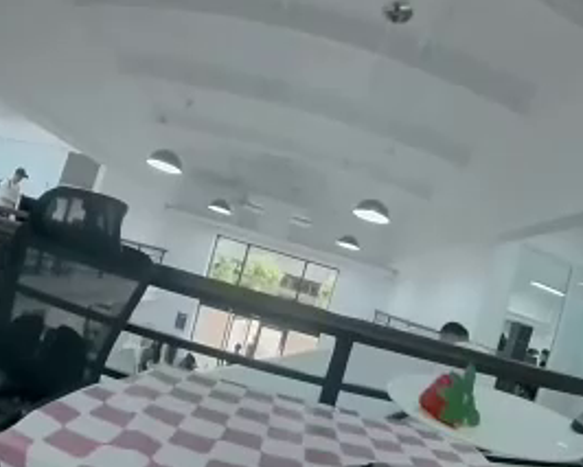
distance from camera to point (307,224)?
690.3 cm
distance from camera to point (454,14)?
282.6 cm
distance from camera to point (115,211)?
105.0 cm
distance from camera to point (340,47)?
377.2 cm
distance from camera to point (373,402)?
110.9 cm
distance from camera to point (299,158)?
599.0 cm
